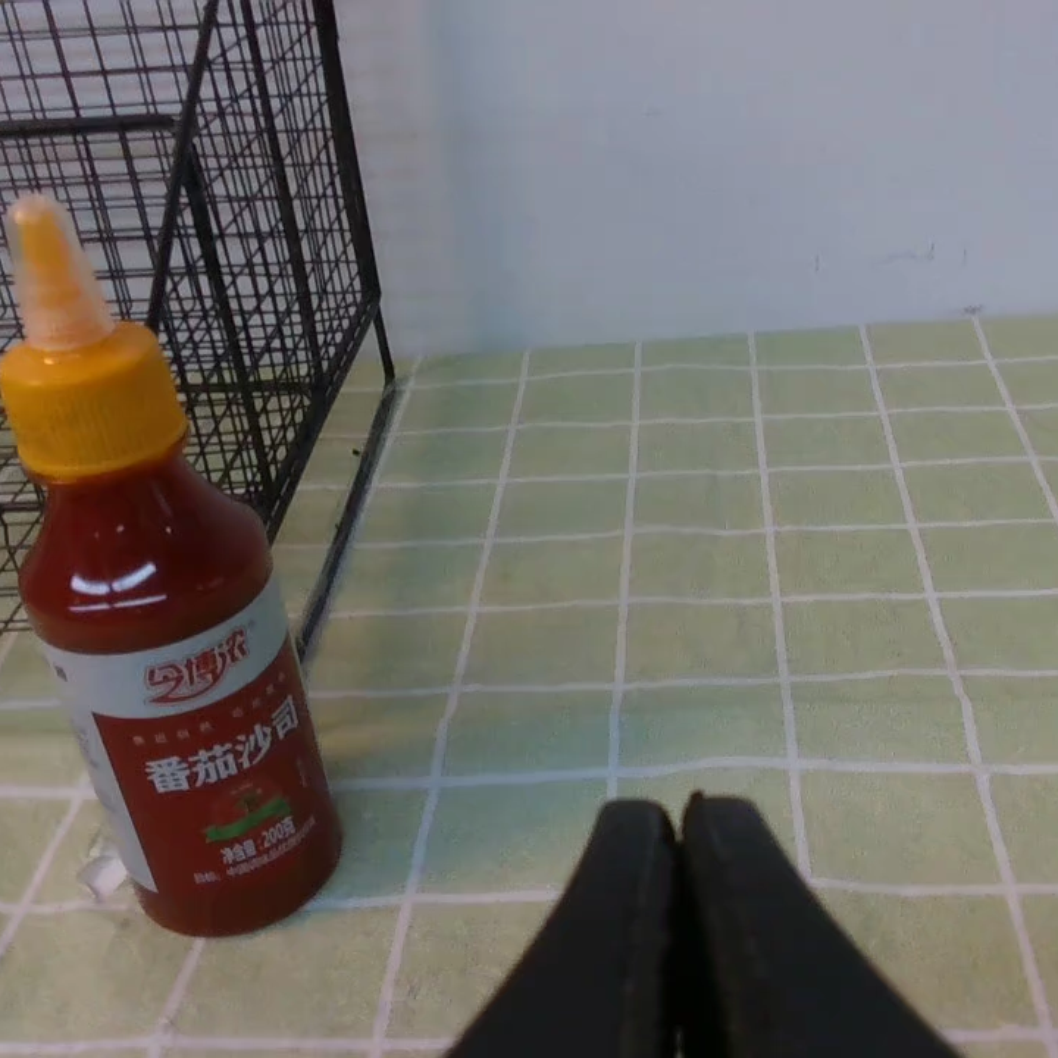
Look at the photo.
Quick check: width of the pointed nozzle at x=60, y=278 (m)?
0.015 meters

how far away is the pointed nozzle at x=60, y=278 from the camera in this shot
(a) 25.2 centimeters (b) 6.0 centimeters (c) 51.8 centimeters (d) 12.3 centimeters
a

